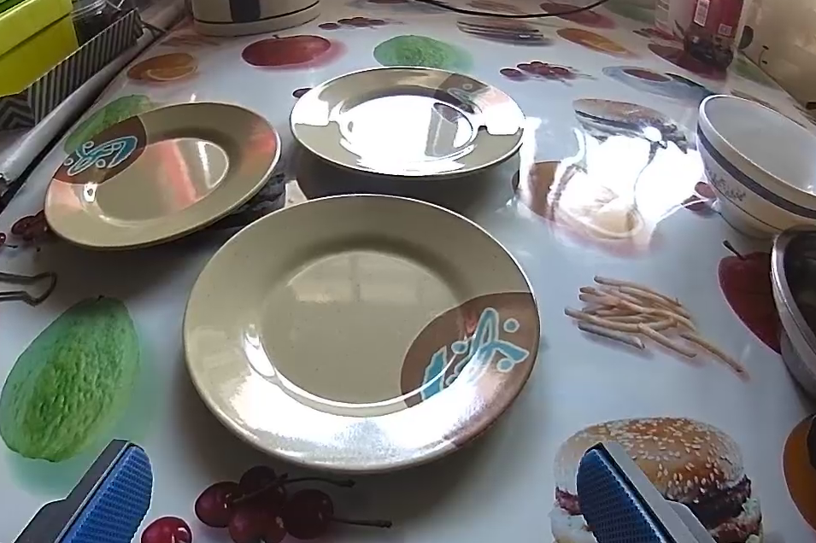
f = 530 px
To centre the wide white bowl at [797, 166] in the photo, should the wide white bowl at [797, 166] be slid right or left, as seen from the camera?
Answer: left
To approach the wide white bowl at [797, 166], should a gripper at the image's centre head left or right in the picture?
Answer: right
